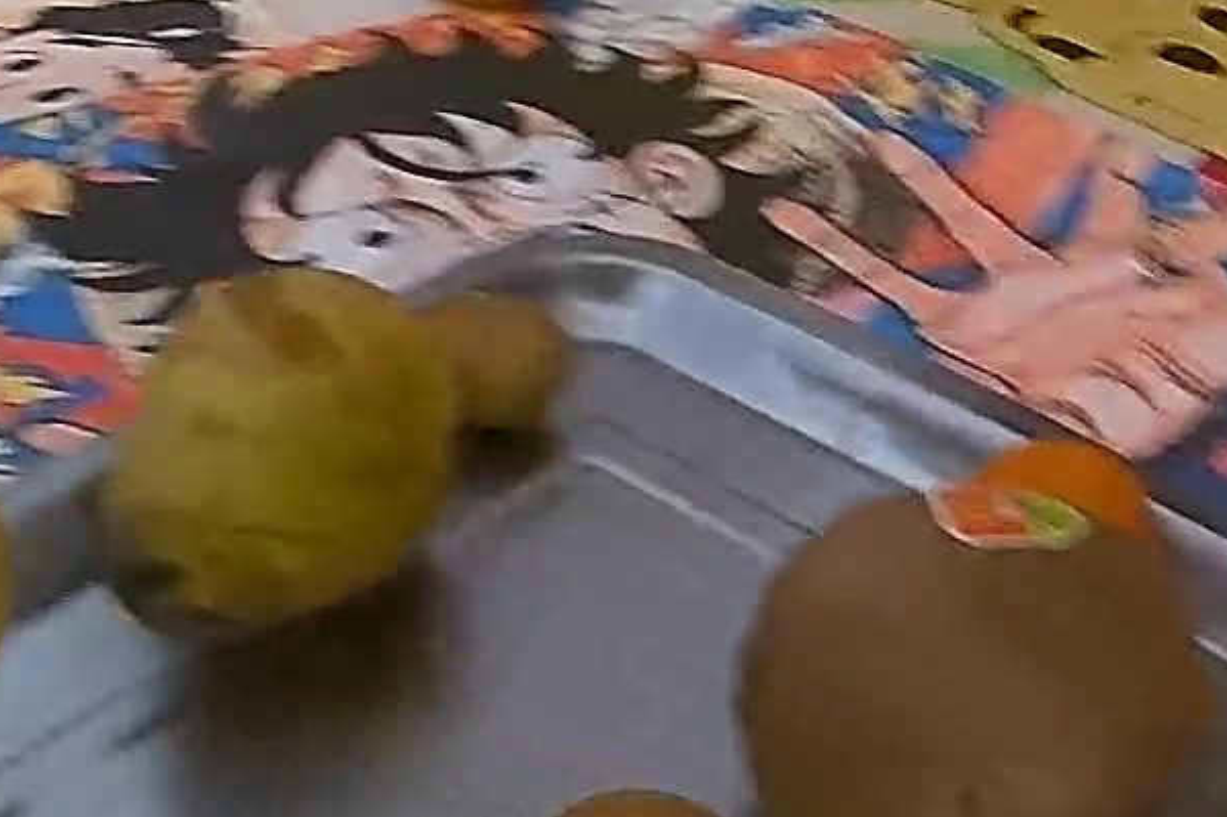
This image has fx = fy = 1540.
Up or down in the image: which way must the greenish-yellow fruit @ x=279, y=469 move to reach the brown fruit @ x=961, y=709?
down

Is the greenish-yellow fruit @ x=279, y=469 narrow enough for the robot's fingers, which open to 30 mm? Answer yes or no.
no

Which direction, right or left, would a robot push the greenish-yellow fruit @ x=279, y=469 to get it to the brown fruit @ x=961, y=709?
right

